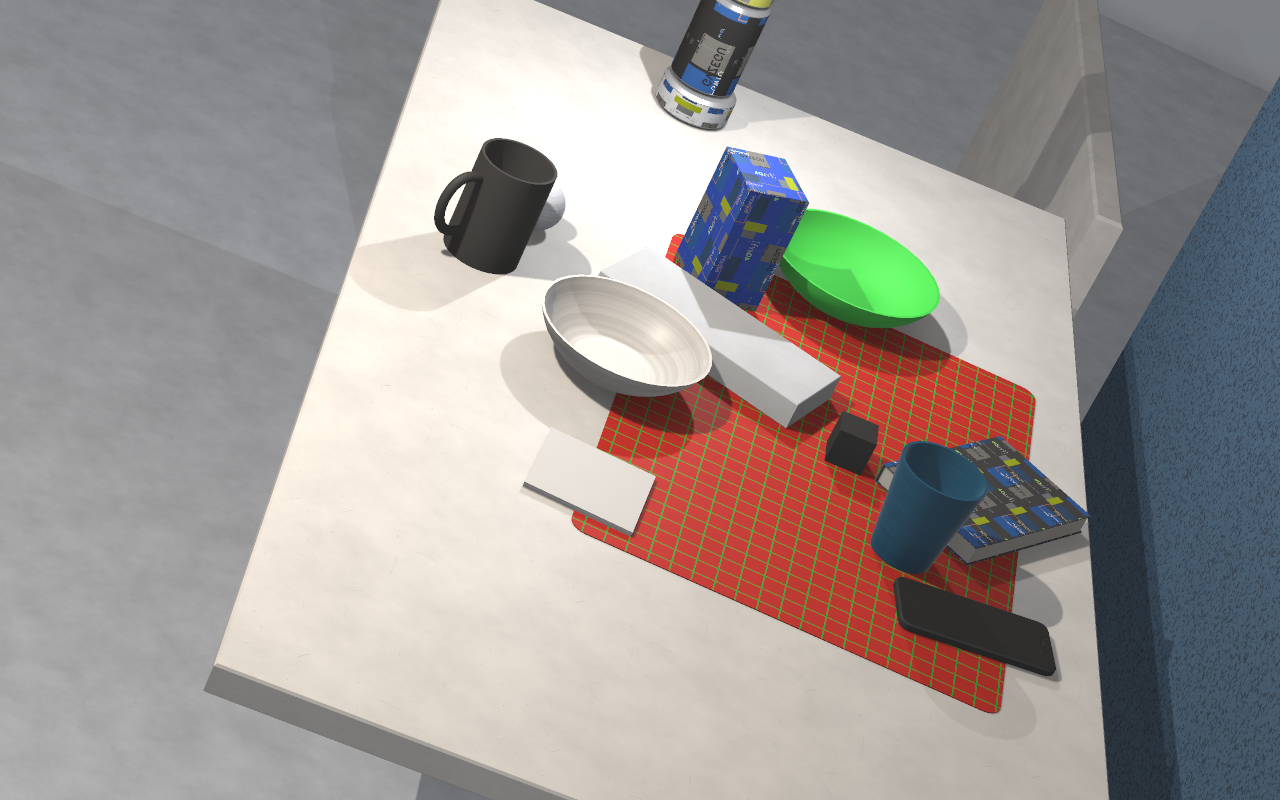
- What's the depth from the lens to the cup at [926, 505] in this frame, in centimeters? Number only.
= 285
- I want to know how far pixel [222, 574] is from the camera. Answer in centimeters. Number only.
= 375
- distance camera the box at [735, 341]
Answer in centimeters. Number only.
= 306
